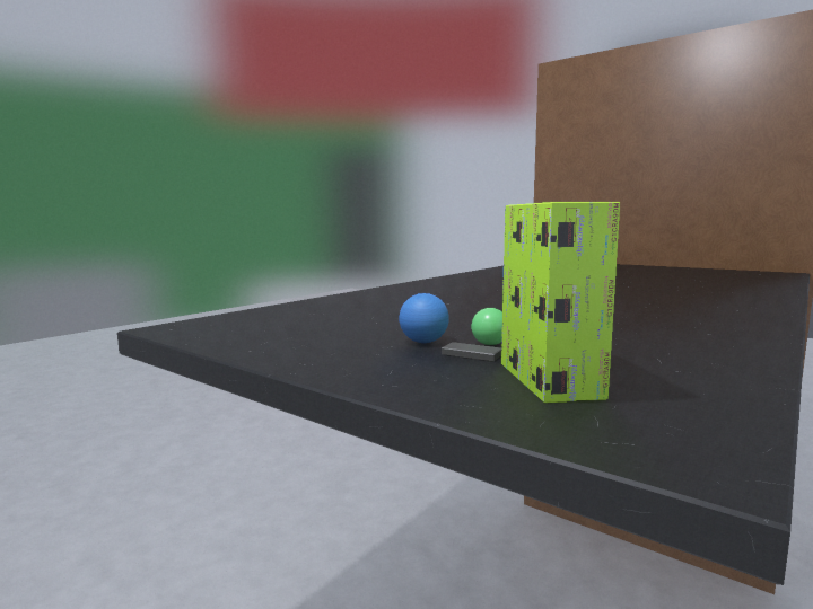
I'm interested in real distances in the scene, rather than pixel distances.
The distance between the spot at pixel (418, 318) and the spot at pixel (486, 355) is 8.4 cm.
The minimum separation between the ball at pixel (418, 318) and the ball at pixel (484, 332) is 2.5 cm.
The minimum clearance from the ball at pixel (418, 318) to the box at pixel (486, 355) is 1.8 cm.
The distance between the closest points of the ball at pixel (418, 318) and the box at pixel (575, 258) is 8.4 cm.
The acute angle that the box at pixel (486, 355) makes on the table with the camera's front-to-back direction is 61 deg.
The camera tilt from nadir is 80 deg.
